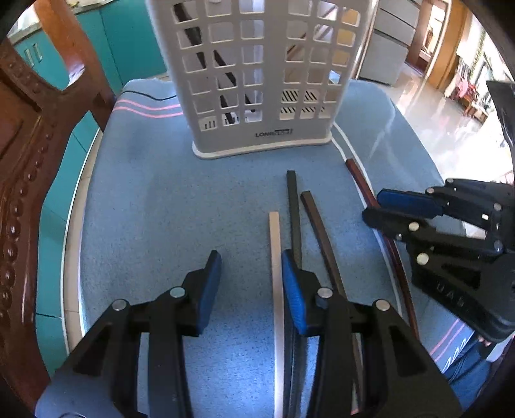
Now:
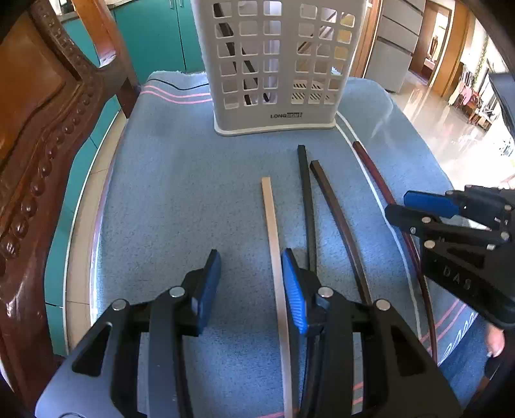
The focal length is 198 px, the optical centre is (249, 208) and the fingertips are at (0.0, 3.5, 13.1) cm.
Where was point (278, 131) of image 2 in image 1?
[264, 150]
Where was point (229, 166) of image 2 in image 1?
[208, 195]
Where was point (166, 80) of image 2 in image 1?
[141, 90]
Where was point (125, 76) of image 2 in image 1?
[96, 91]
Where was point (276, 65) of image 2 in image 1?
[260, 76]
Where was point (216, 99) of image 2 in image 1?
[190, 121]
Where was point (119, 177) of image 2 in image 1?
[97, 203]
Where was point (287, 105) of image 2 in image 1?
[275, 121]
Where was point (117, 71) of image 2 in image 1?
[87, 87]
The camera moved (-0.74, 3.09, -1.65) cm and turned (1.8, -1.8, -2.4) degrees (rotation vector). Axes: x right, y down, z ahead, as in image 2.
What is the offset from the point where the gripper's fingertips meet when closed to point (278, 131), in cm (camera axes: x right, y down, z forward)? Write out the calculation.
Same point in image 1: (264, 150)
Lens distortion: too large to triangulate
Depth by eye ≈ 18.1 cm
Right of the camera ≈ 2.9 cm
Down from the camera ≈ -7.5 cm
Offset = (right, down, depth) − fingertips = (2.9, -7.5, 18.1) − (0.0, 3.5, 13.1) = (2.9, -11.0, 5.0) cm
Is that point where the fingertips would close? no
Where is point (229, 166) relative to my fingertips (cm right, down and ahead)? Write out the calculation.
Same point in image 1: (208, 195)
Lens distortion: small
Without the rotation = (208, 195) rotated by (-1.8, 1.8, 2.4) degrees = (215, 200)
Shift in y = 200 − 166 = 34 px
Pixels from centre = 200 − 208 = -8 px
Depth = (focal length × move down − pixels from centre × move ahead) ÷ shift = (198 × 3.09 − (-8) × (-1.65)) ÷ 34 = (611.82 − 13.2) ÷ 34 = 598.62 ÷ 34 = 17.6 cm
Right of the camera = (x − centre x) × depth ÷ focal length = (229 − 249) × 17.6 ÷ 198 = -1.8 cm
Down from the camera = (y − centre y) × depth ÷ focal length = (166 − 208) × 17.6 ÷ 198 = -3.7 cm
Offset = (right, down, depth) − fingertips = (-1.8, -3.7, 17.6) − (0.0, 3.5, 13.1) = (-1.8, -7.2, 4.5) cm
Is that point where the fingertips would close? no
